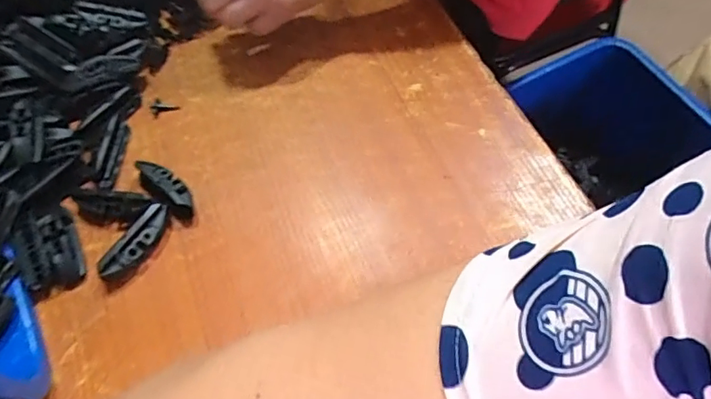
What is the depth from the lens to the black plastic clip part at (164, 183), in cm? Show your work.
Edges: (134, 165), (193, 202)
Actual size parallel to the image plane ≈ 5.8 cm
Apparent size = √((193 − 134)² + (202 − 165)²) = 70 px
Focal length ≈ 520 px
Distance = focal length × actual size / apparent size = 520 × 5.8 / 70 = 43.1 cm
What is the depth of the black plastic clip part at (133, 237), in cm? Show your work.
Edges: (166, 205), (101, 278)
Actual size parallel to the image plane ≈ 7.7 cm
Apparent size = √((166 − 101)² + (278 − 205)²) = 98 px
Distance = focal length × actual size / apparent size = 520 × 7.7 / 98 = 40.9 cm
